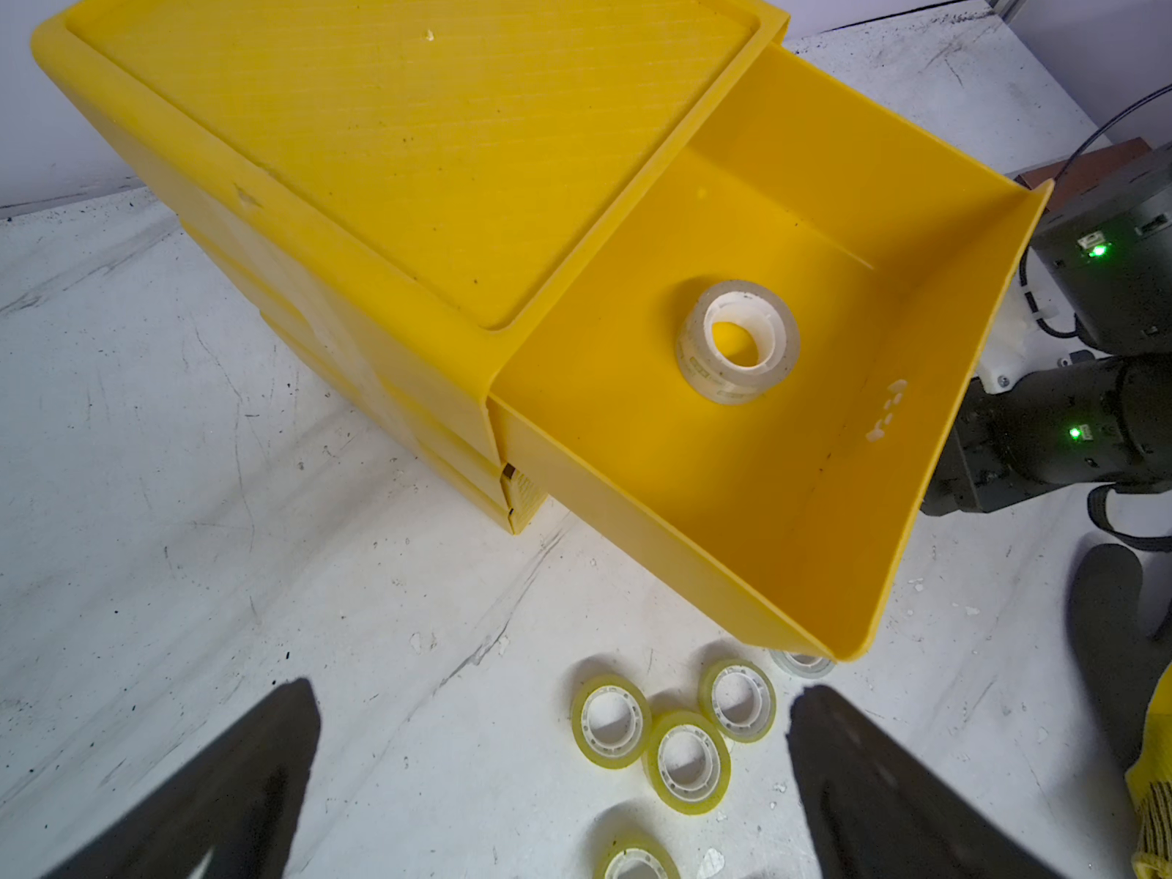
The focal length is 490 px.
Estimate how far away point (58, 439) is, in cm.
35.2
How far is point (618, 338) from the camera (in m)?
0.217
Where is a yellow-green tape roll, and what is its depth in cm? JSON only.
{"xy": [735, 691], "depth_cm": 30.9}
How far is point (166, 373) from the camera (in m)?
0.372
